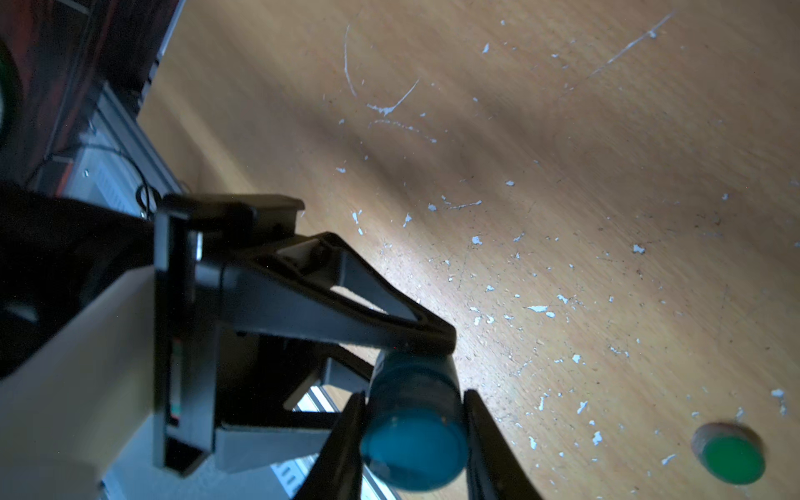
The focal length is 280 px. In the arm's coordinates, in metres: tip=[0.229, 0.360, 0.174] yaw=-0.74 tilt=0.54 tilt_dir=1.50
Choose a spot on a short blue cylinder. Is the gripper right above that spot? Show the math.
Short blue cylinder: pixel (413, 437)
Spot straight below the gripper: (406, 407)
Error right in the picture ~ 0.008 m
Error up in the picture ~ 0.002 m
Picture right, in the arm's axes = (cos(yaw), sin(yaw)) = (cos(-0.74), sin(-0.74)) = (0.738, -0.674)
Picture up, in the arm's axes = (-sin(yaw), cos(yaw)) = (0.674, 0.738)
Move = error right * picture right + error up * picture up = 0.008 * (0.738, -0.674) + 0.002 * (0.674, 0.738) = (0.007, -0.004) m
Goal = tip + move = (0.229, 0.360) + (0.007, -0.004) = (0.236, 0.356) m
Distance to move = sqrt(0.007**2 + (-0.004)**2) = 0.008 m
Lined up (within 0.02 m)? 0.008 < 0.02, so yes
